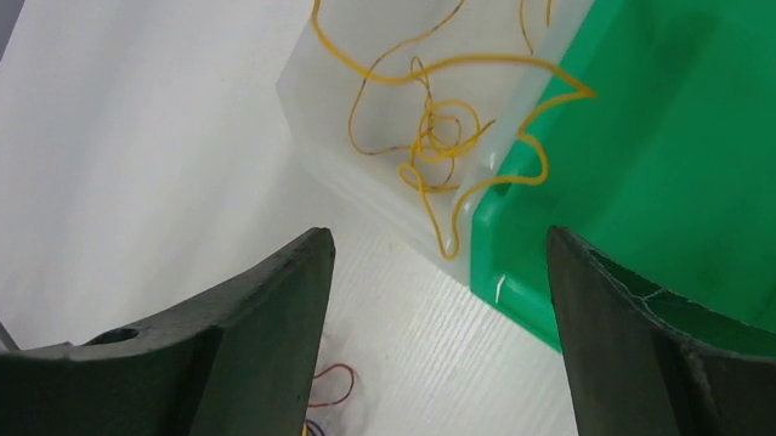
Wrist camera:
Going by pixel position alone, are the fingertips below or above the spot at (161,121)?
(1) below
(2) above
1
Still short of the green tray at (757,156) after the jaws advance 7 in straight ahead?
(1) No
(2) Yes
1
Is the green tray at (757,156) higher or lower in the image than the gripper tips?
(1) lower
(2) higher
2
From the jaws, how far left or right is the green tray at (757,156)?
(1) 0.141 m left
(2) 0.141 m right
2
